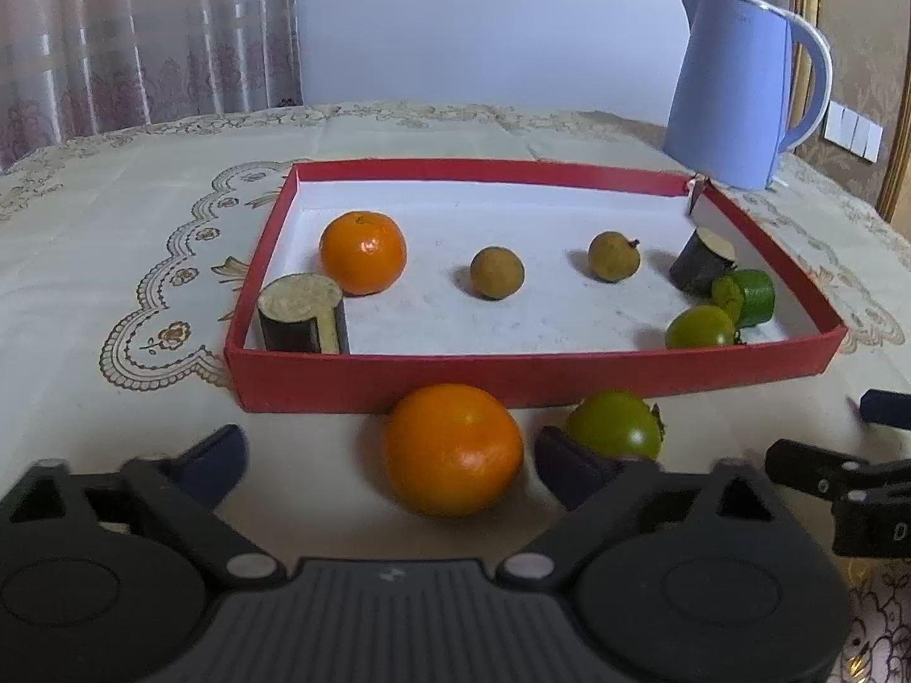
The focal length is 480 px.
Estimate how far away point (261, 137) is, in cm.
45.9
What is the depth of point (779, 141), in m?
0.389
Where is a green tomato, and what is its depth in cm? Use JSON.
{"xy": [614, 421], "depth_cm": 14.1}
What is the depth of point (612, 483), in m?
0.082
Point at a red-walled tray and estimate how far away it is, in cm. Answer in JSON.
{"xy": [272, 381], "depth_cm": 16.4}
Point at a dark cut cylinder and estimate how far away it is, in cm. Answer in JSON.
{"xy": [300, 310], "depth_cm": 17.2}
